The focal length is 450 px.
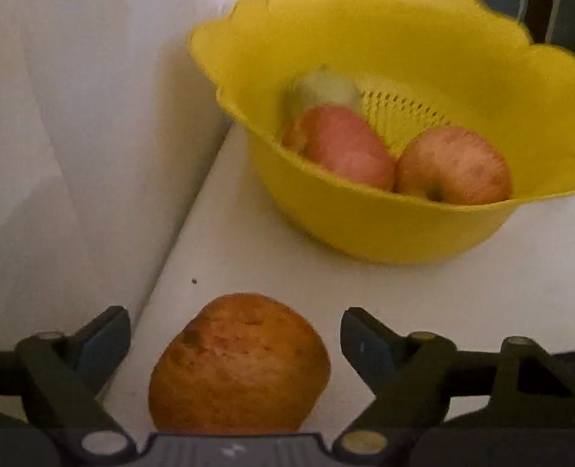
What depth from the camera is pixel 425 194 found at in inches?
8.45

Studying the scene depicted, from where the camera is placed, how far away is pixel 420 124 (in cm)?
30.1

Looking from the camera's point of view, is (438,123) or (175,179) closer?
(175,179)

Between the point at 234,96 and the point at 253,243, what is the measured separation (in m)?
0.08

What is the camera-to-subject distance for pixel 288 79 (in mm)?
274

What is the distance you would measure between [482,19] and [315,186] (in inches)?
7.18

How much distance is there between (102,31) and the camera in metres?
0.15

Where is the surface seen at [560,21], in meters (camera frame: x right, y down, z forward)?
(1.352, -0.977, 1.655)

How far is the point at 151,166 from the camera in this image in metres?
0.21

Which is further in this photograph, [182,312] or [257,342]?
[182,312]

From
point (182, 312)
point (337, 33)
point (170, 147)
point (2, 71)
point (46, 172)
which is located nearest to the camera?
point (2, 71)

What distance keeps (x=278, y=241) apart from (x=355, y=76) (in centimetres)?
13.6

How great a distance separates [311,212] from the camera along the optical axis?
212 millimetres

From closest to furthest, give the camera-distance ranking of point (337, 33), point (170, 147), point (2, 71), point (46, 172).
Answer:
point (2, 71) → point (46, 172) → point (170, 147) → point (337, 33)

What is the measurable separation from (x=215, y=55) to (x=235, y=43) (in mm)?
27

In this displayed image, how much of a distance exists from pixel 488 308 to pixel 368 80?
0.572 ft

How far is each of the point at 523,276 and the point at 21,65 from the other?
26.9 cm

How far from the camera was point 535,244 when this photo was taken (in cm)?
25.9

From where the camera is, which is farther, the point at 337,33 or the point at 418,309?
the point at 337,33

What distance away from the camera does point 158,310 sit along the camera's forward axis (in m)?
0.21

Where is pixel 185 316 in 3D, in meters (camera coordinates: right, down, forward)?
(-0.049, 0.040, 0.207)

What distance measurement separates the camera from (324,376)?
5.95 inches

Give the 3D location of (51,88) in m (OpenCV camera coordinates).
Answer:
(-0.075, -0.046, 0.122)
